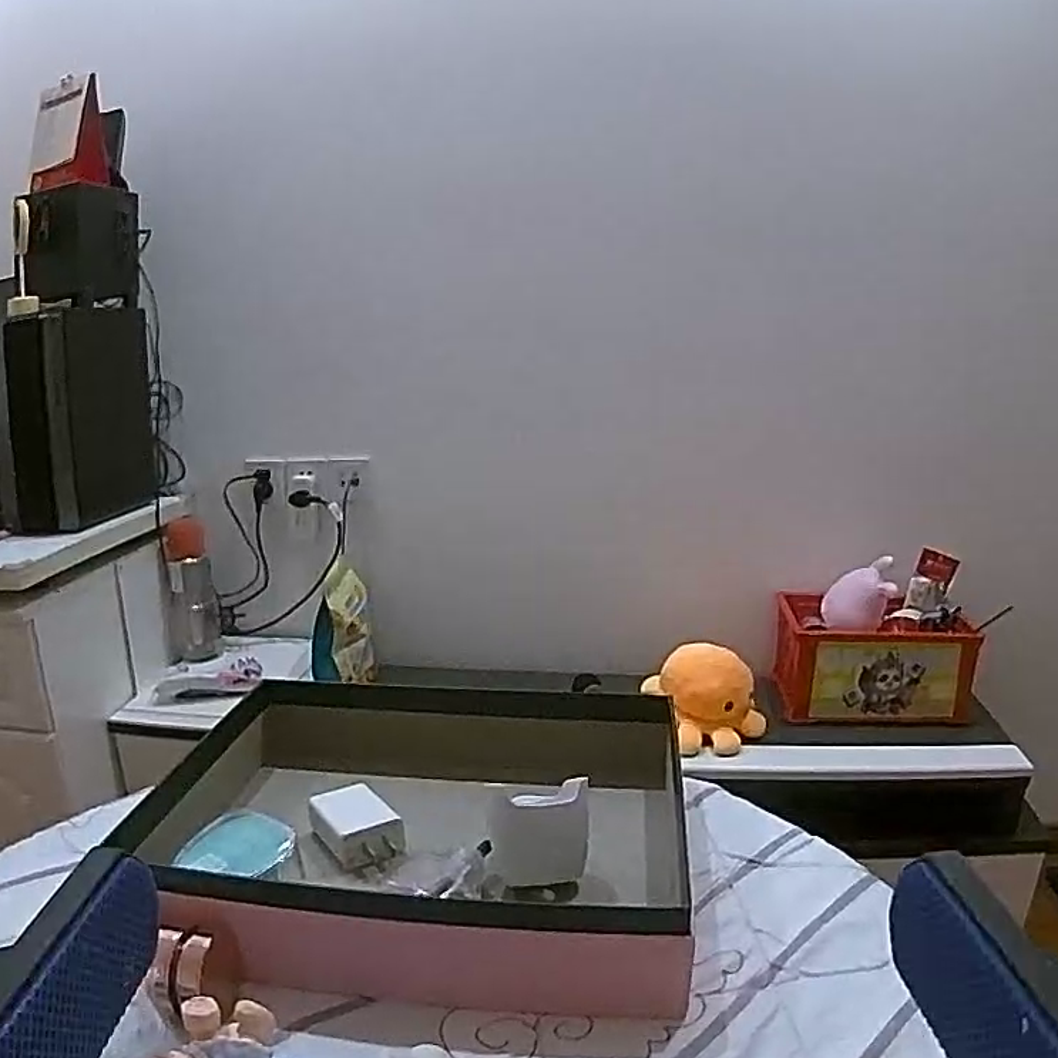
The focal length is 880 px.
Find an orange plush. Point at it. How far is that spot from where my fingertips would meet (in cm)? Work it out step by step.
Where the fingertips would meet: pixel (523, 852), depth ~ 12.9 cm
Orange plush: pixel (714, 691), depth ~ 127.2 cm
Ahead = object depth - fingertip depth = 127.2 - 12.9 = 114.3 cm
Right of the fingertips ~ 29.0 cm
Down from the fingertips ~ 8.2 cm
Straight-line distance = sqrt(ahead**2 + right**2 + down**2) = sqrt(114.3**2 + 29.0**2 + 8.2**2) = 118.2 cm
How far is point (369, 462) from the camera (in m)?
1.545
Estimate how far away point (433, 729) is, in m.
0.573
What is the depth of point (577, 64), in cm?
130.6
